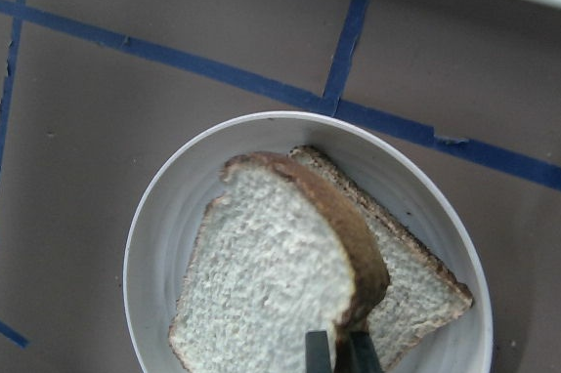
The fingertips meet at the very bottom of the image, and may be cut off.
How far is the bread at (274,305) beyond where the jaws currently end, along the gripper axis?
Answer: 3.3 centimetres
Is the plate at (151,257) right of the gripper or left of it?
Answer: left
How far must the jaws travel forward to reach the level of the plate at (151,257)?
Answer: 11.0 centimetres
